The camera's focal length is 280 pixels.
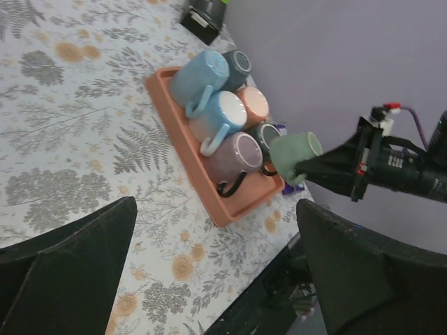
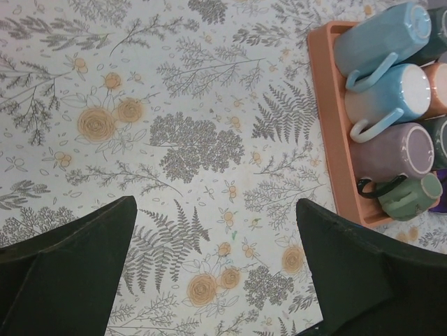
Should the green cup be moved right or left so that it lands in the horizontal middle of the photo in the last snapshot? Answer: left
